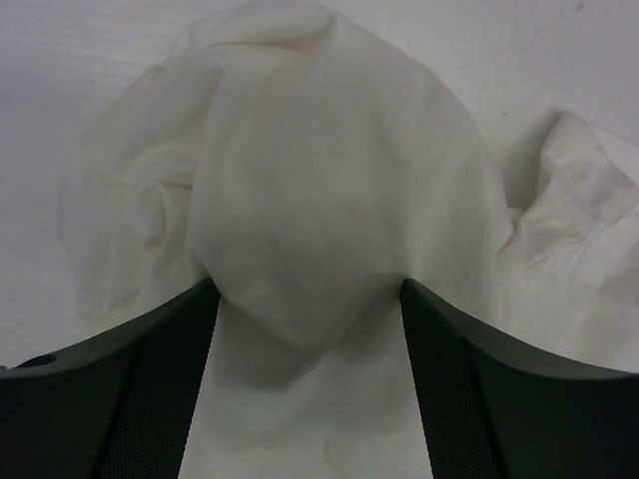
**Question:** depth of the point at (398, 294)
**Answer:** 13.6 centimeters

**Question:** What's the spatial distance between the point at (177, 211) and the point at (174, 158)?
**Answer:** 1.7 centimeters

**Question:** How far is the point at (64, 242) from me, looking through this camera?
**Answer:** 18.0 centimeters

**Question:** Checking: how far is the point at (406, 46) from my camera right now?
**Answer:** 17.9 centimeters

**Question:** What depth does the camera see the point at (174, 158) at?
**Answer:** 12.3 centimeters

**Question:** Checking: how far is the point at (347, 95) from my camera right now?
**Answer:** 10.9 centimeters

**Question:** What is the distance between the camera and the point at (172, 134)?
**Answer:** 12.3 centimeters

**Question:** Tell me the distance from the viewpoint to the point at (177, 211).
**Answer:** 12.5 centimeters

